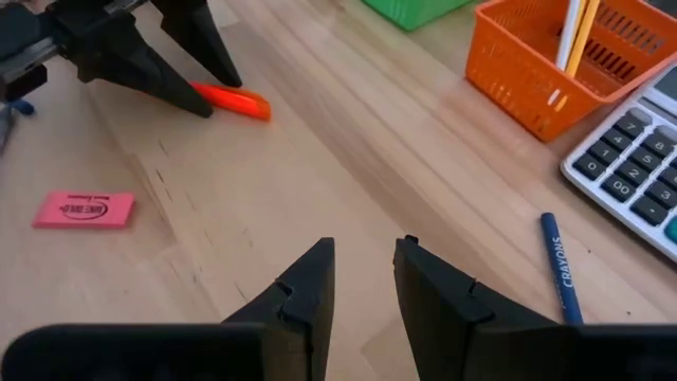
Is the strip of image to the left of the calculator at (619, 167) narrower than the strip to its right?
No
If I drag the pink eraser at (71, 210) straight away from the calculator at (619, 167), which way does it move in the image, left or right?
Left
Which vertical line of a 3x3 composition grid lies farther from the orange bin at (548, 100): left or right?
Left
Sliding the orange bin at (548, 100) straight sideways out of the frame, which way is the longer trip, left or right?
Left
